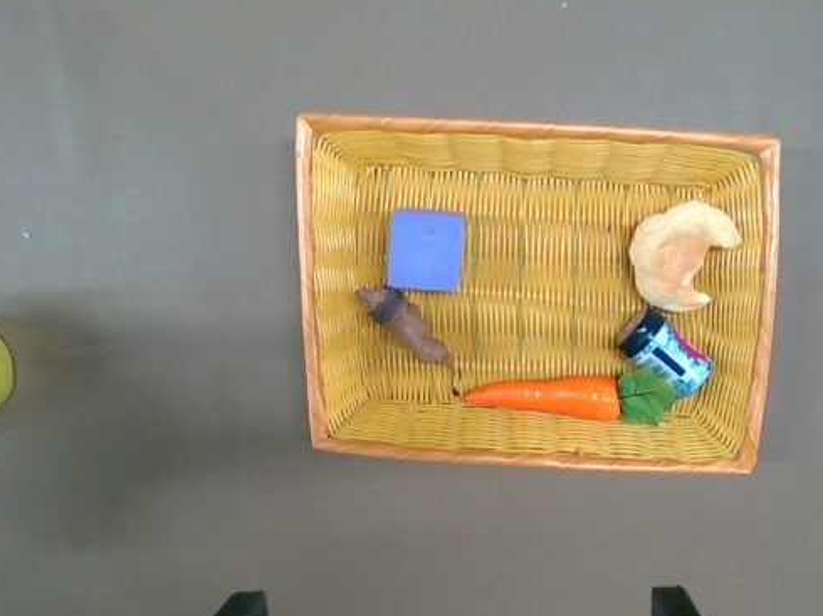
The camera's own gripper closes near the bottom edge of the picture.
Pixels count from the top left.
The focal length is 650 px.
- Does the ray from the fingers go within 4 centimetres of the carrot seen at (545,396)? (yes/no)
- No.
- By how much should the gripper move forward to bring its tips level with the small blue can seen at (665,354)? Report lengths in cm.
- 40.5 centimetres.
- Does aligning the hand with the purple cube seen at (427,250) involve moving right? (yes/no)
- No.
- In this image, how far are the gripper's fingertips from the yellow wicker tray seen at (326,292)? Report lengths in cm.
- 43.8 centimetres.
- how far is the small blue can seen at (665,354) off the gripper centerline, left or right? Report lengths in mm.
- 154 millimetres right.
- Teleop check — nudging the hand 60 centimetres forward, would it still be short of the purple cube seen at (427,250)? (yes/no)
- No.
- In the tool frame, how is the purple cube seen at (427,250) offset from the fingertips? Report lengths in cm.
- 5.0 centimetres left, 10.7 centimetres up and 39.0 centimetres forward.
